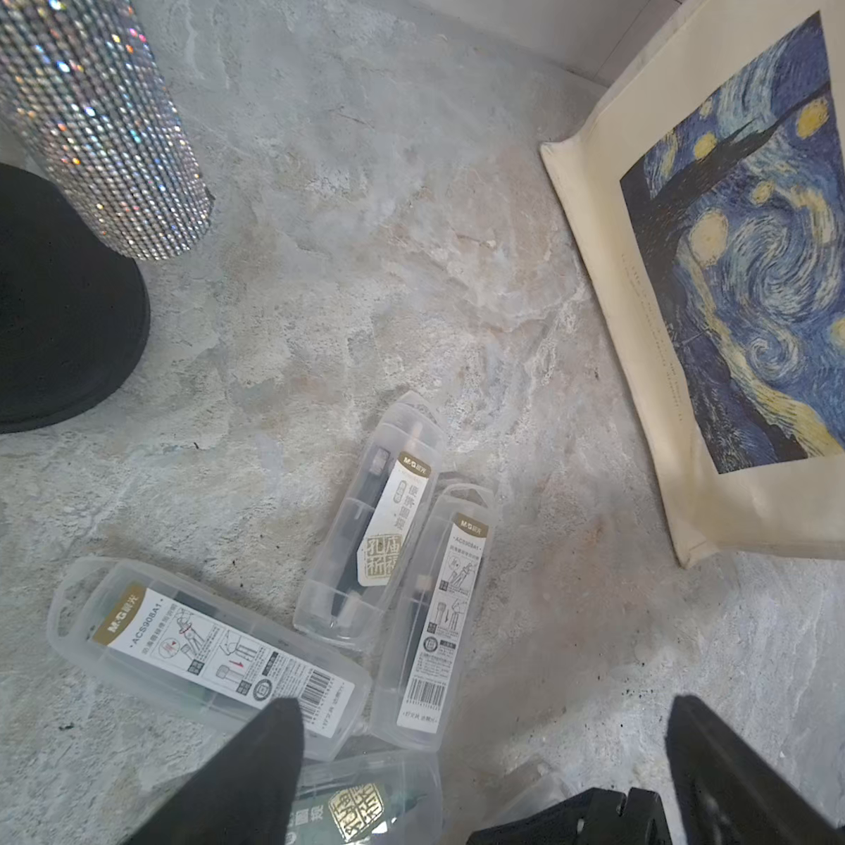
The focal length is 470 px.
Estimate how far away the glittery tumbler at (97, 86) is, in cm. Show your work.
Real size ~ 3.9 cm
Edge pixels: (25, 145), (149, 46)
Size in the image = sqrt((149 - 25)**2 + (145 - 46)**2) = 159 px
Distance = focal length * real size / size in the image = 470 * 3.9 / 159 = 11.5 cm
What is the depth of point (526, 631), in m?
0.305
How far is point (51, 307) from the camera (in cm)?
20.6
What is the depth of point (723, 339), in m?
0.320
